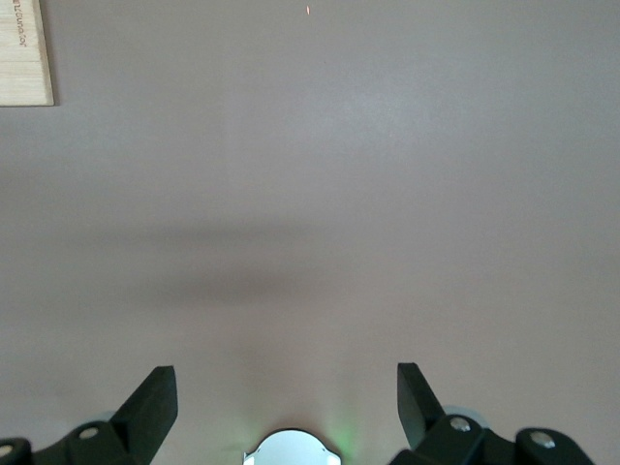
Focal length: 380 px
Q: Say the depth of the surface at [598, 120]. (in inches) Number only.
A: 23.5
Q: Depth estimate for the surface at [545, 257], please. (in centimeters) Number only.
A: 64.4
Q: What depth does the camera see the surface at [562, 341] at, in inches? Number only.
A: 26.5
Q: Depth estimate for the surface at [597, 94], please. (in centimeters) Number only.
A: 59.0
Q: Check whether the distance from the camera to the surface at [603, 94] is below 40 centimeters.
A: nope
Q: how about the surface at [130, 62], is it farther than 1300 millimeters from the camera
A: nope
